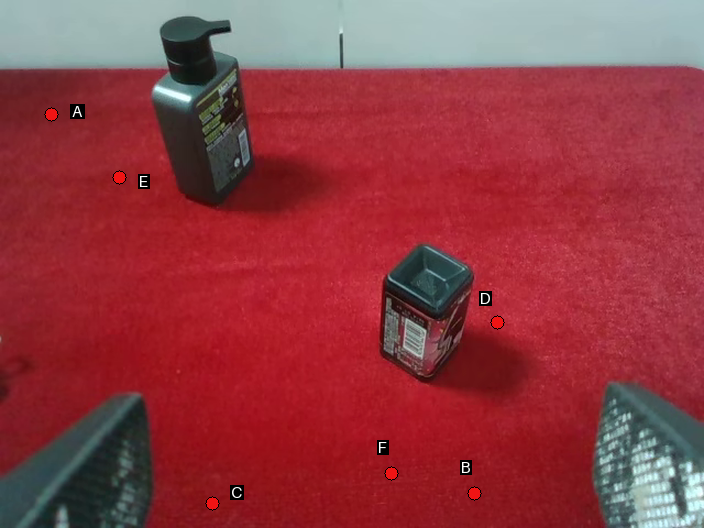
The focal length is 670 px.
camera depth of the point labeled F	0.394 m
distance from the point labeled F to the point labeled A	0.443 m
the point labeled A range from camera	0.606 m
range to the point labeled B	0.387 m
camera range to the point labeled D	0.464 m
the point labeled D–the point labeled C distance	0.219 m
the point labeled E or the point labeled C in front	The point labeled C
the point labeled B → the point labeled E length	0.371 m
